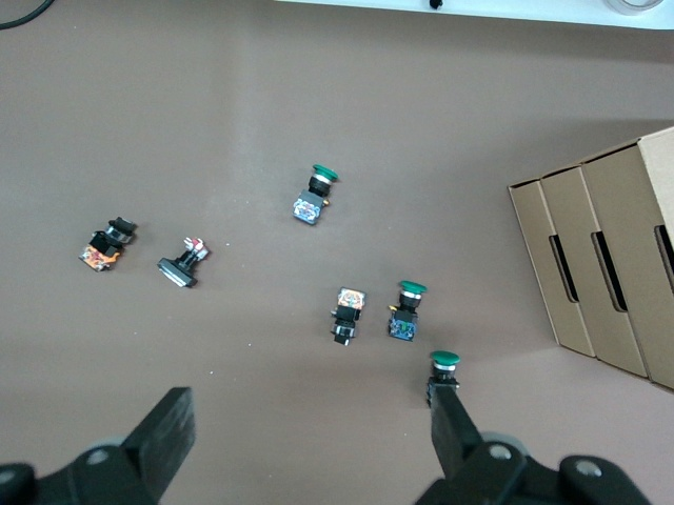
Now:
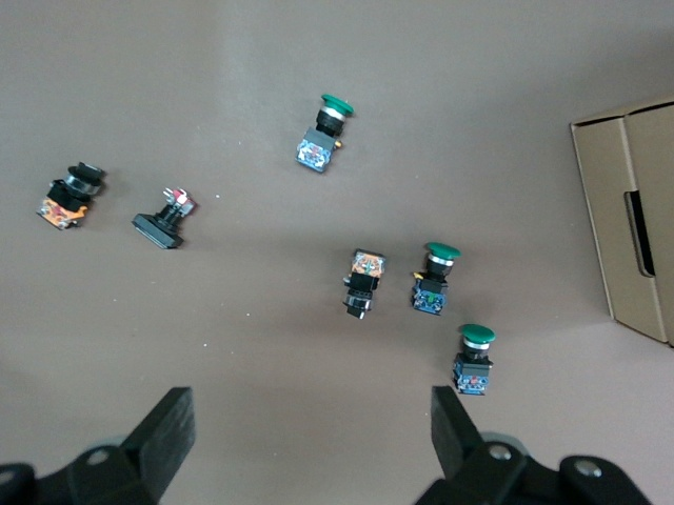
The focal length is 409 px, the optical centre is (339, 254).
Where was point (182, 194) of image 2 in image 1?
[199, 242]
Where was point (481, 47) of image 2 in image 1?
[435, 130]
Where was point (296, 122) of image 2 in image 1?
[292, 186]
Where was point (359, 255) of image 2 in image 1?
[344, 291]
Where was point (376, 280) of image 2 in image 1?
[358, 312]
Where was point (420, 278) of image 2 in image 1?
[395, 310]
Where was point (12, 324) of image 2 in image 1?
[43, 355]
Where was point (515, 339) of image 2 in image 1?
[478, 363]
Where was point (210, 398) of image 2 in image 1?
[213, 422]
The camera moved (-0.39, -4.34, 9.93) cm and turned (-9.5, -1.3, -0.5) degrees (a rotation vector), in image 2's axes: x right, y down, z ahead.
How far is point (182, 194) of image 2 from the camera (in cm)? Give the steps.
In image 1: (199, 242)
Lens distortion: small
Corrected for the turn = (199, 242) rotated by (9.5, 1.3, 0.5) degrees = (207, 172)
Shift in x = 207 - 182 = 25 px
Pixels from centre = 207 - 339 = -132 px
Depth = (focal length · move right - pixels from centre · move ahead) / shift = (409 · (-0.39) - (-132) · 9.93) / 25 = (-159.51 - (-1310.76)) / 25 = 1151.25 / 25 = 46.0 cm
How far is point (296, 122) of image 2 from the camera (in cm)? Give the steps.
In image 1: (292, 186)
Lens distortion: small
Corrected for the turn = (292, 186) rotated by (9.5, 1.3, 0.5) degrees = (301, 114)
Shift in y = 114 - 122 = -8 px, too small to triangulate
Estimated depth ≈ 45.7 cm
